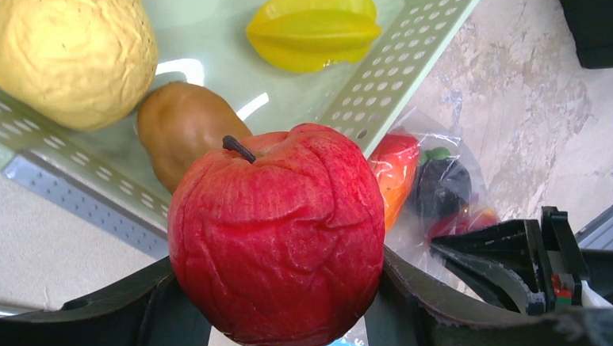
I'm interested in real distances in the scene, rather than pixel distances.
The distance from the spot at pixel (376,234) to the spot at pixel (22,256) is 9 inches.
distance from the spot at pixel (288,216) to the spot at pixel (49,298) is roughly 9 inches
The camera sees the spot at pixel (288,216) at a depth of 3 inches.
